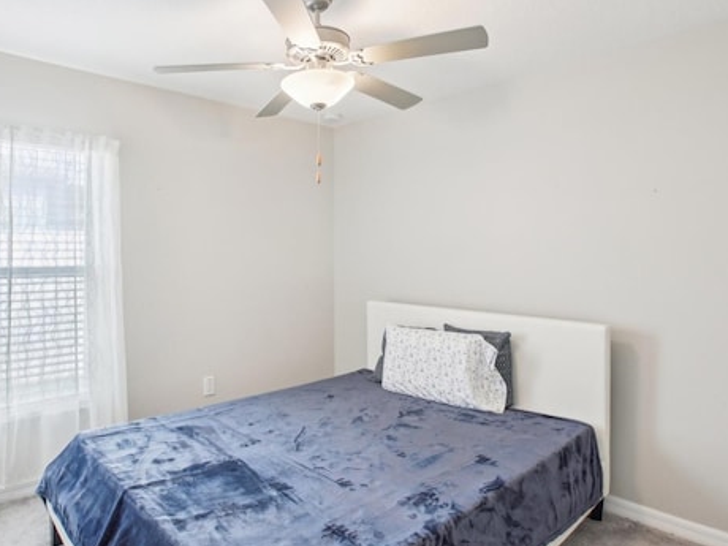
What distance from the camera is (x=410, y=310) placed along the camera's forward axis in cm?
348

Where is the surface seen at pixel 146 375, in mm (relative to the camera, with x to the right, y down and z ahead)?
(-1401, 659, 3067)

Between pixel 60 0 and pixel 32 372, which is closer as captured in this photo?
pixel 60 0

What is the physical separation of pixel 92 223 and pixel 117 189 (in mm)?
258

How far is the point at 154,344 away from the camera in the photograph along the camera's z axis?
3.10 metres

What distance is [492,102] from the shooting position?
324 cm

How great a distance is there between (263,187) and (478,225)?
159 centimetres

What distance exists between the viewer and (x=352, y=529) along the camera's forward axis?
1.55 m

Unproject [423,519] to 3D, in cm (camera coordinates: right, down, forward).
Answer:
(18, 79, 165)

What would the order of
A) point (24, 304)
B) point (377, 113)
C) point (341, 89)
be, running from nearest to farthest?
point (341, 89) < point (24, 304) < point (377, 113)

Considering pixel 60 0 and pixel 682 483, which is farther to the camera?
pixel 682 483

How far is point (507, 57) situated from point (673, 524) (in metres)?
2.53

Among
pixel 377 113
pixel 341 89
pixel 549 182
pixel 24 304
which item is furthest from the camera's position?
pixel 377 113

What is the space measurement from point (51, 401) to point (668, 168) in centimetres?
347

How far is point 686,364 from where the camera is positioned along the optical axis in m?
2.62

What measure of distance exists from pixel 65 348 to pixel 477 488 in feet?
7.40

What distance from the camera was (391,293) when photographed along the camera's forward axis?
383 centimetres

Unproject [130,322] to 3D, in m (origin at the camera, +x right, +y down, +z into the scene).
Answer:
(-1.47, 0.31, 2.99)

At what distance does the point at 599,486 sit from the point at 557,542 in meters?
0.50

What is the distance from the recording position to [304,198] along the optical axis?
3997 millimetres

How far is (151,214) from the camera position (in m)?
3.07

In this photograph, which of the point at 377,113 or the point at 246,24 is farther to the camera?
the point at 377,113

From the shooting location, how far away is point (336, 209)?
166 inches
